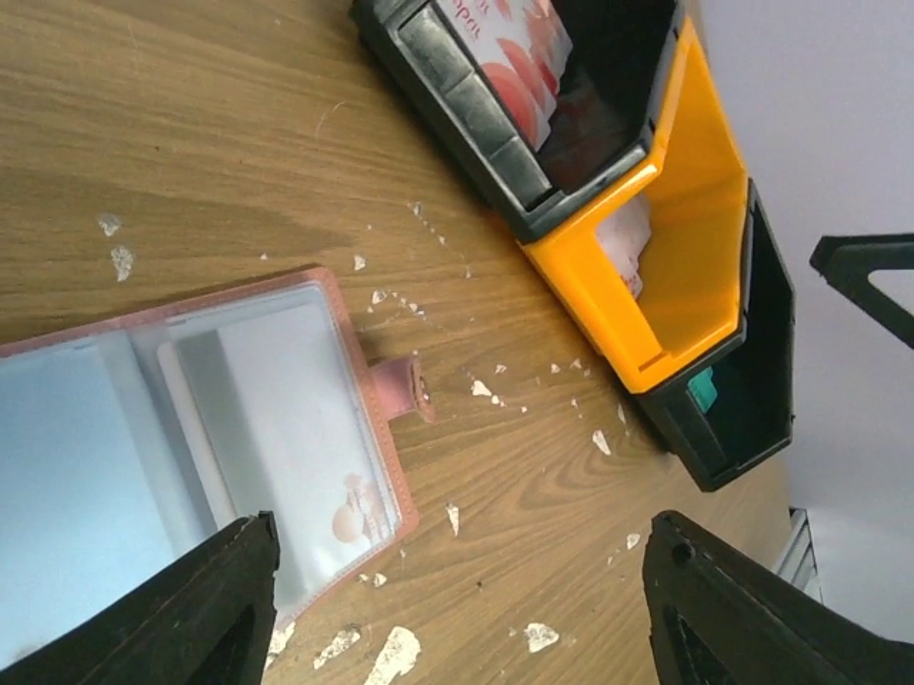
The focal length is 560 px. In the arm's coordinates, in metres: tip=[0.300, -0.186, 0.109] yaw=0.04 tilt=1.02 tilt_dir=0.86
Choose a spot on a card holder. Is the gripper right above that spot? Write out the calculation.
Card holder: pixel (236, 400)
Going straight down, the gripper lands at: (217, 524)
Error right in the picture ≈ 0.002 m
Error up in the picture ≈ 0.035 m
Picture right, in the arm's axes = (cos(yaw), sin(yaw)) = (cos(0.04), sin(0.04)) = (0.999, 0.040)
Picture up, in the arm's axes = (-sin(yaw), cos(yaw)) = (-0.040, 0.999)
Move = error right × picture right + error up × picture up = 0.002 × (0.999, 0.040) + 0.035 × (-0.040, 0.999) = (0.001, 0.035) m
Goal = tip + move = (0.300, -0.186) + (0.001, 0.035) = (0.301, -0.151) m
Distance to move = √(0.001² + 0.035²) = 0.035 m
Lined up (within 0.02 m)? 0.035 ≥ 0.02, so no
